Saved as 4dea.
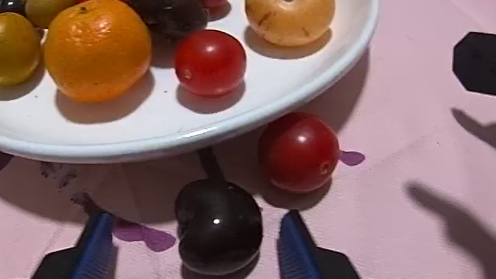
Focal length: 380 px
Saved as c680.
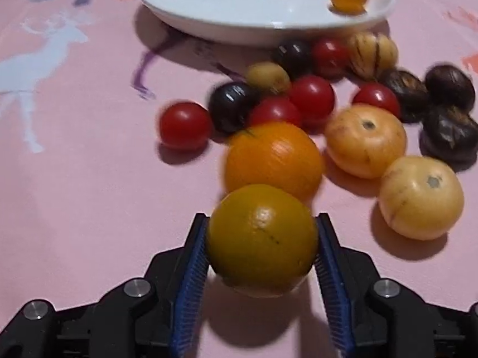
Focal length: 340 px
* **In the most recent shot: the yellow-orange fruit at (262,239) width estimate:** 1.4 inches.
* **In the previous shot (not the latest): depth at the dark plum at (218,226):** 4.3 inches.
